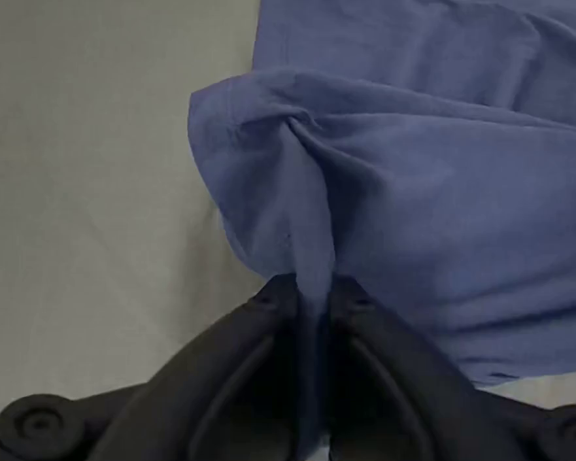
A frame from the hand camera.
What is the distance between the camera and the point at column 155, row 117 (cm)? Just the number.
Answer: 19.5
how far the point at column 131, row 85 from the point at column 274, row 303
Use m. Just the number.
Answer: 0.177
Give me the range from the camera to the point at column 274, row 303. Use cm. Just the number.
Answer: 10.0
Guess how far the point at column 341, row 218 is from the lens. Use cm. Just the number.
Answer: 14.3
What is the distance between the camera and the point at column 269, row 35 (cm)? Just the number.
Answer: 20.8
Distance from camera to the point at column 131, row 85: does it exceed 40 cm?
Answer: nope
